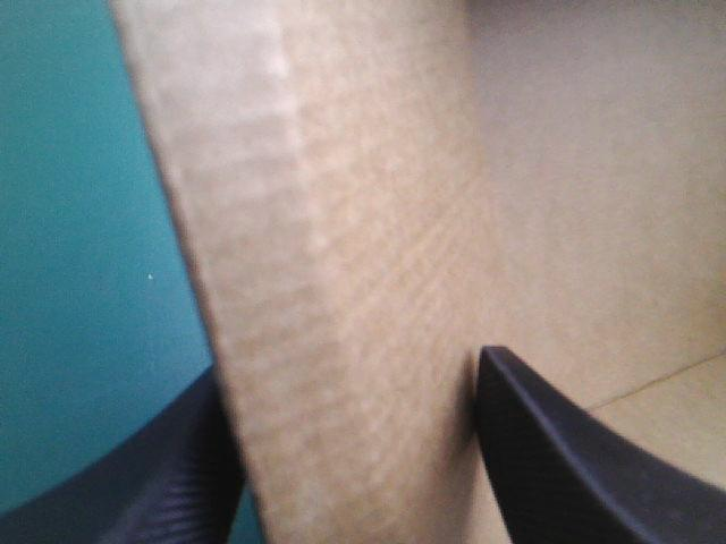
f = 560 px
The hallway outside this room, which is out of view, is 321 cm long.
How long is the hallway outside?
The hallway is 321 cm long.
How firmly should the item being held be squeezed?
Gently, to avoid creasing it
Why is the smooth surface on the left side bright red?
It isn't red; it's teal.
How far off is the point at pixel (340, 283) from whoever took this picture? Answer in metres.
0.072
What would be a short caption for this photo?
Close-up of gripped brown cardboard
